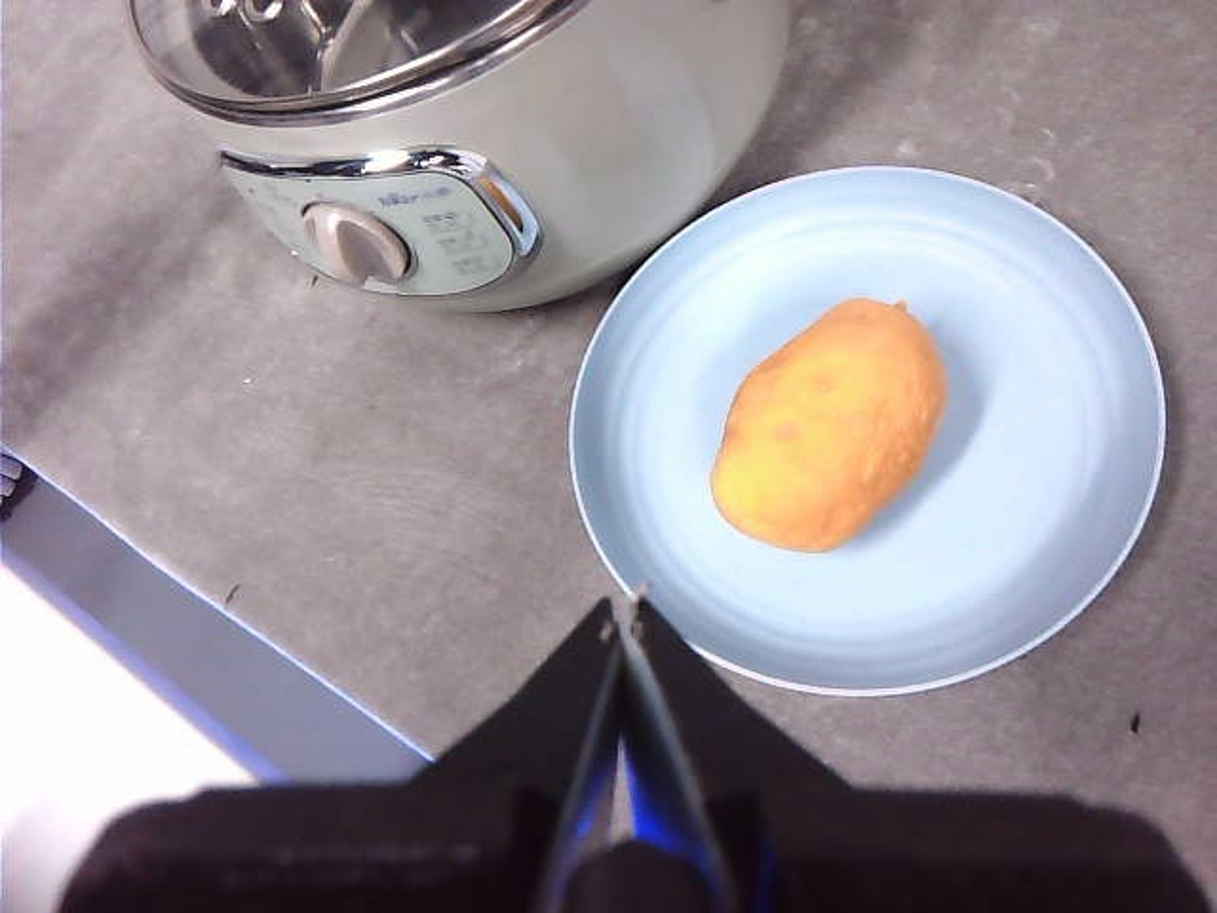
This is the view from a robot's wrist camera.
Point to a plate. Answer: (1025,552)
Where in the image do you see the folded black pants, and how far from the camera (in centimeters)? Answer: I'd need a view that shows the folded black pants, and this one doesn't.
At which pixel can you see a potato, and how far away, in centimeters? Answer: (833,421), 26.6 centimetres
